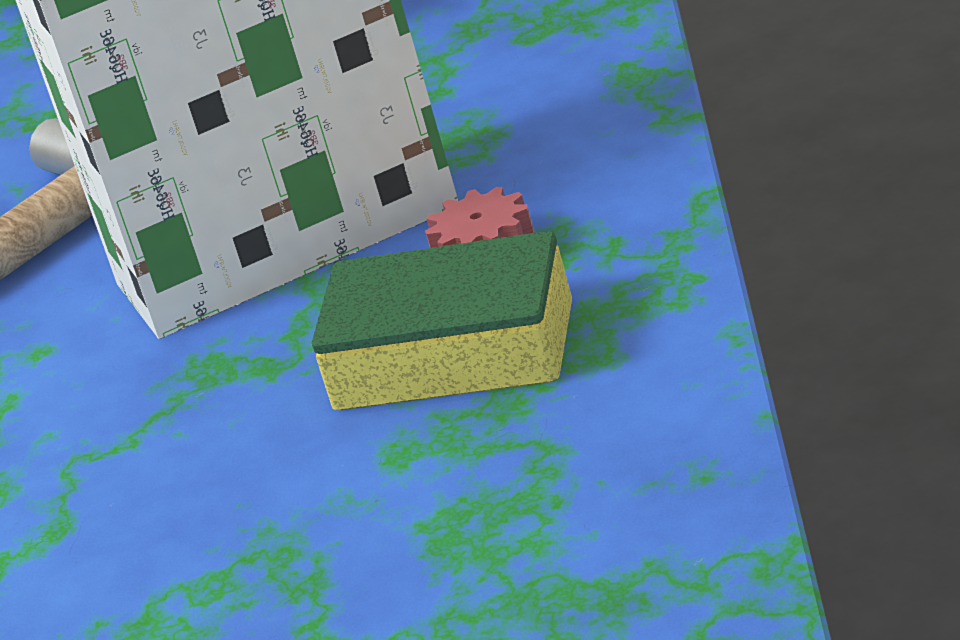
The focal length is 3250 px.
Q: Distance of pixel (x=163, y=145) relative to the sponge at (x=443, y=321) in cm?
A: 17 cm
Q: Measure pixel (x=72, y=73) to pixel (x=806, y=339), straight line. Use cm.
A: 138 cm
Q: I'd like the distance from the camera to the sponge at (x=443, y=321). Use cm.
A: 137 cm
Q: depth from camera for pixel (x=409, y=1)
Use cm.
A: 171 cm
